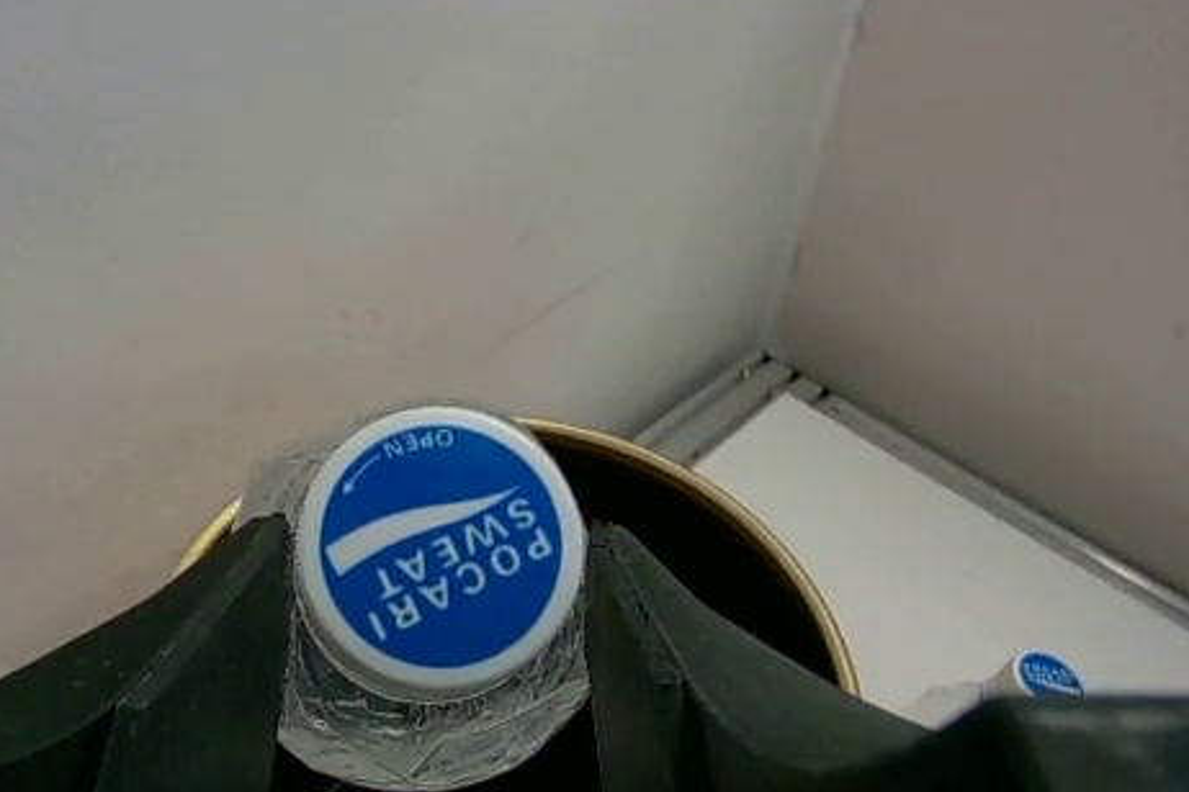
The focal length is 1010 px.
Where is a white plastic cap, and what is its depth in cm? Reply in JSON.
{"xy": [443, 538], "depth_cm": 13.9}
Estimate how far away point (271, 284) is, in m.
0.453
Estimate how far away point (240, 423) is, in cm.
48.3
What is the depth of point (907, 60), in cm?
71.6
